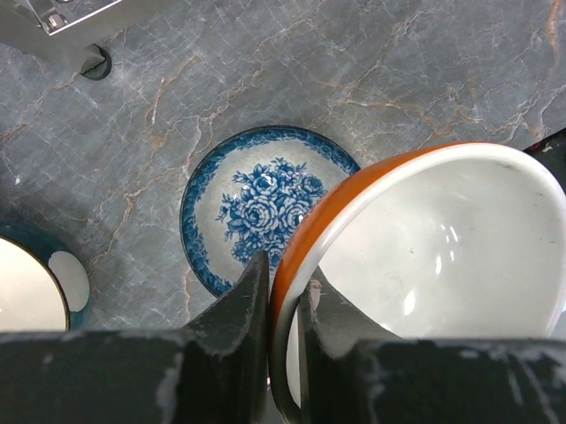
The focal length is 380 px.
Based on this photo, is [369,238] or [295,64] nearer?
[369,238]

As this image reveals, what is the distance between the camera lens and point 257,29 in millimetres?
265

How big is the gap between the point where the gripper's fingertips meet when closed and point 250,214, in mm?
129

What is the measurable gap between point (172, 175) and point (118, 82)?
0.074 metres

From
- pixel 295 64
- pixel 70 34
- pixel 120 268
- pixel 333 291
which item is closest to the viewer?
pixel 333 291

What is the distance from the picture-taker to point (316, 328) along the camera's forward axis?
0.252ft

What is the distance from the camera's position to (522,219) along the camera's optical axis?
0.137m

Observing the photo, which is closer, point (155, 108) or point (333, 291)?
point (333, 291)

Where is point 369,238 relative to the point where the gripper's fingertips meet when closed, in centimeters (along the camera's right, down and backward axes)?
(3.5, -0.8, -0.8)

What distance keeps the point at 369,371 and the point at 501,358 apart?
0.45 inches

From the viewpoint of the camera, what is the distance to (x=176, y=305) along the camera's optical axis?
11.70 inches

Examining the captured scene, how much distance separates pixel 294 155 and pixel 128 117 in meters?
0.123

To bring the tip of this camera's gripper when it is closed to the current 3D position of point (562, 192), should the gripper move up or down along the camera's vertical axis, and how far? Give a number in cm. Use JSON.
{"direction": "up", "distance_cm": 2.5}

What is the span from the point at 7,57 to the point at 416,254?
0.297 metres

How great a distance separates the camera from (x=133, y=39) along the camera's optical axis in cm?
26.5

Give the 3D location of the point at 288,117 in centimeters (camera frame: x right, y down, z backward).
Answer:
(0.4, -6.8, -27.5)

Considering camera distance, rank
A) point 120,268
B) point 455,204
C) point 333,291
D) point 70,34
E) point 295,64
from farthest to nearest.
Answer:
point 120,268 → point 295,64 → point 70,34 → point 455,204 → point 333,291

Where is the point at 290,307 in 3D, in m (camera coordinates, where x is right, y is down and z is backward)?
(0.002, 0.024, -0.095)

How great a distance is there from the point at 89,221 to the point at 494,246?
265 millimetres

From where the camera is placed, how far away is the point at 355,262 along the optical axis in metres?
0.158

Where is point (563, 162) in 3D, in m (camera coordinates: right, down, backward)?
(0.207, -0.037, -0.276)

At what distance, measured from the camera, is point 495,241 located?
150 mm

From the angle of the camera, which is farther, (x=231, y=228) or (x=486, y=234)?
(x=231, y=228)

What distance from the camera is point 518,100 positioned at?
275mm

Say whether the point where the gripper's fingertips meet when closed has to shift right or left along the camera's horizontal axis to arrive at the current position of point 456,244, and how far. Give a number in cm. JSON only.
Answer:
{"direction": "right", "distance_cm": 7.3}

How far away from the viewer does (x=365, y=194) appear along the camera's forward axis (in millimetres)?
99

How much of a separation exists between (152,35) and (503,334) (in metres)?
0.273
